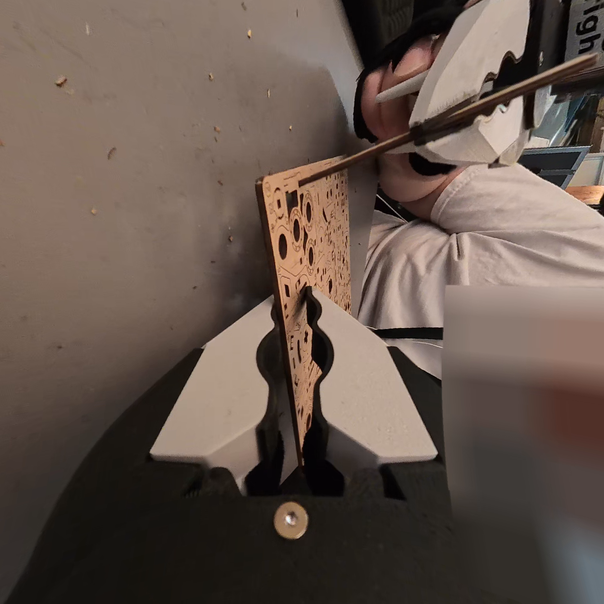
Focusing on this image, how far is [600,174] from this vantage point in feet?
13.28

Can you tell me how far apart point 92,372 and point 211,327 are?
52 millimetres

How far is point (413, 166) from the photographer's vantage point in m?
0.20

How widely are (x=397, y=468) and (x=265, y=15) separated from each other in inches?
7.73

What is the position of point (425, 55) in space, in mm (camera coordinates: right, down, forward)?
(61, -121, 153)

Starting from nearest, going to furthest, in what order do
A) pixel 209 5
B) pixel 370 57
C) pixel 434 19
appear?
pixel 209 5, pixel 434 19, pixel 370 57

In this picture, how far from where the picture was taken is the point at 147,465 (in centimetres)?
6.0

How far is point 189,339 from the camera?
0.13m

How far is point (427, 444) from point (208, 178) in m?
0.13

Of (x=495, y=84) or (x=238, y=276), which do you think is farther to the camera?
(x=495, y=84)

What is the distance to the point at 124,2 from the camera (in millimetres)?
92

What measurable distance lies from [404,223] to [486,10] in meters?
0.32

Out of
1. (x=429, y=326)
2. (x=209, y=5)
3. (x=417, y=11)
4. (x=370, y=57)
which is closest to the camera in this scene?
(x=209, y=5)

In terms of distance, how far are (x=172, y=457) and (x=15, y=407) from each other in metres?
0.05

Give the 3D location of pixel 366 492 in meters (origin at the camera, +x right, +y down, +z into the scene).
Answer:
(0.012, 0.038, 0.055)

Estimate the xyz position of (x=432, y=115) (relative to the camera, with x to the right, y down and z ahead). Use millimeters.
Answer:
(48, -68, 111)

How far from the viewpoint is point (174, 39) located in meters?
0.11

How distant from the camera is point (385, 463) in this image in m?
0.06

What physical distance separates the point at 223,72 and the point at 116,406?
0.461 ft

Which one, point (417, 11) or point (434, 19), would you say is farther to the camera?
point (417, 11)

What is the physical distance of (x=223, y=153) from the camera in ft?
0.44

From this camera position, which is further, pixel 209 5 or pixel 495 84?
pixel 495 84

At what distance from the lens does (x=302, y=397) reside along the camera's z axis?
0.497ft
